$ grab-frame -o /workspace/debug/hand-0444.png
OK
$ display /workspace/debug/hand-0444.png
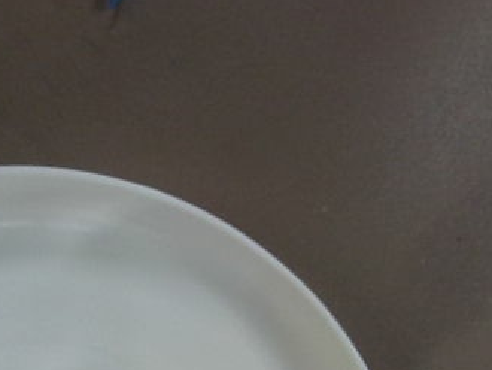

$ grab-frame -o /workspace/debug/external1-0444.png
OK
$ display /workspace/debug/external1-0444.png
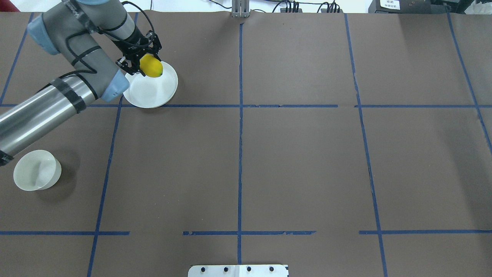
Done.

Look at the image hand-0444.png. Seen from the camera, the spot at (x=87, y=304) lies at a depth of 7.5 inches.
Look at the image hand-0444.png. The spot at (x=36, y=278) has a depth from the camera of 7.4 inches.
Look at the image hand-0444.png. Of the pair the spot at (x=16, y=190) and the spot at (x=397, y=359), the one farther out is the spot at (x=397, y=359).
